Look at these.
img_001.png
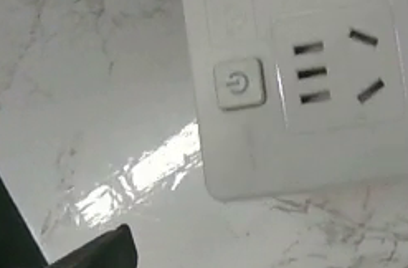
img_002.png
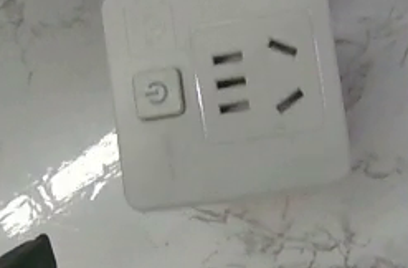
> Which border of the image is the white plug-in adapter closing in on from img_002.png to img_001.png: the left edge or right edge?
right edge
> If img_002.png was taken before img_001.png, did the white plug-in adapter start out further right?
no
